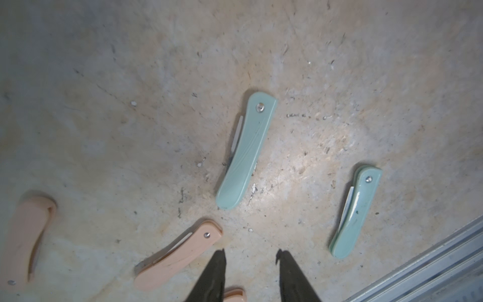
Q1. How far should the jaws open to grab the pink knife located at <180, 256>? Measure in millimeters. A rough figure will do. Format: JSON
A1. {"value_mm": 20}

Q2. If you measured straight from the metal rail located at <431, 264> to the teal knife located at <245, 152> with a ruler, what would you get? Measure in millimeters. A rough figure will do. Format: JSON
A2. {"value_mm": 268}

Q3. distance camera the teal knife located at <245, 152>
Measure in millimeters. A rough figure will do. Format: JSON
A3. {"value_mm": 138}

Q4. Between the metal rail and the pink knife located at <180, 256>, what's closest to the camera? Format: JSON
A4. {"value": "pink knife"}

